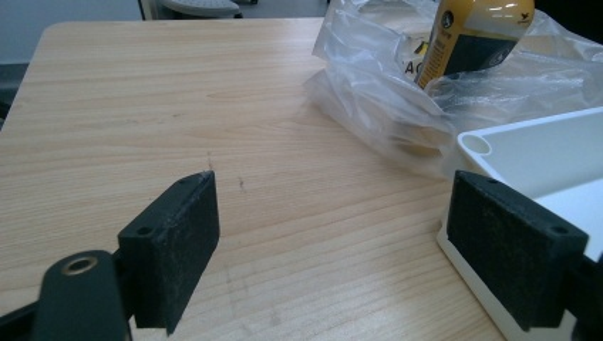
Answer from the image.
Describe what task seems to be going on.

The gripper is open over a table with nothing between its fingers, but it isn't clear what task it is doing.

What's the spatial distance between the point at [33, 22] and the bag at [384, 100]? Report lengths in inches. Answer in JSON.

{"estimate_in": 58.4}

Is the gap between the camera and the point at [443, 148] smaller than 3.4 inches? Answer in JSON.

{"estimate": false}

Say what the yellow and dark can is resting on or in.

The clear plastic bag

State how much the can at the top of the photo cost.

The photo can't show what the can cost.

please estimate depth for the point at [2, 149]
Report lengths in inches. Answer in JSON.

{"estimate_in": 9.0}

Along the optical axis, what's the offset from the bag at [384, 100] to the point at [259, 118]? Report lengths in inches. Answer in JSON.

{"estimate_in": 3.3}

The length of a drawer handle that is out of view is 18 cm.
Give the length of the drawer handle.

The drawer handle is 18 cm long.

